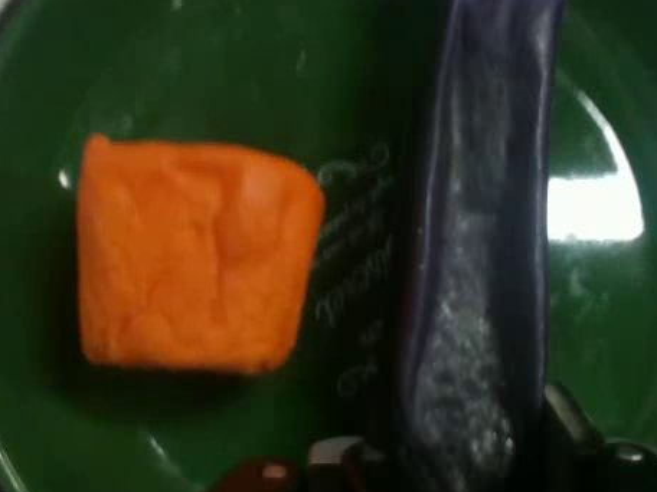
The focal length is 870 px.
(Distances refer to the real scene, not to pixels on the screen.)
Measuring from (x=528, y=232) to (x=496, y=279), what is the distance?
12mm

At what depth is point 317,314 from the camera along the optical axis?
24.0 centimetres

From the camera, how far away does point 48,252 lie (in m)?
0.23

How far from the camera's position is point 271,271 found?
0.19m

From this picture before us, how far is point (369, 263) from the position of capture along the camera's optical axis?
243 mm

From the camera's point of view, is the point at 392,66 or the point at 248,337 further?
the point at 392,66

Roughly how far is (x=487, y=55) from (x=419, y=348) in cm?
6.3

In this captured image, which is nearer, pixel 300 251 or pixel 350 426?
pixel 300 251

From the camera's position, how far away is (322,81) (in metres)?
0.25

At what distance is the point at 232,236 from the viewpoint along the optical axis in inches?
7.38

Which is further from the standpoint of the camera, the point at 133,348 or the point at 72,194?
the point at 72,194

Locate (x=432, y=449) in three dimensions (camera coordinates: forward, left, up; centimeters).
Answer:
(16.8, -2.0, -4.0)

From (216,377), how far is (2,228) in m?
0.07

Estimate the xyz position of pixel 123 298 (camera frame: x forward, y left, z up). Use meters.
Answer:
(0.186, 0.044, -0.011)

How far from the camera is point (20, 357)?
0.22 m

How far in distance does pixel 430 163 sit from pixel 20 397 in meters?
0.12

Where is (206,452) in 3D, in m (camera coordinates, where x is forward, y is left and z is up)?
(0.231, 0.032, -0.055)

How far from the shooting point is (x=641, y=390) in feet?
0.79

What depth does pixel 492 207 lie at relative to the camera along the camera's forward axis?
178 mm

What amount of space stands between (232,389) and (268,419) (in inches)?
0.50

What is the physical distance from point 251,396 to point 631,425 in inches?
4.09
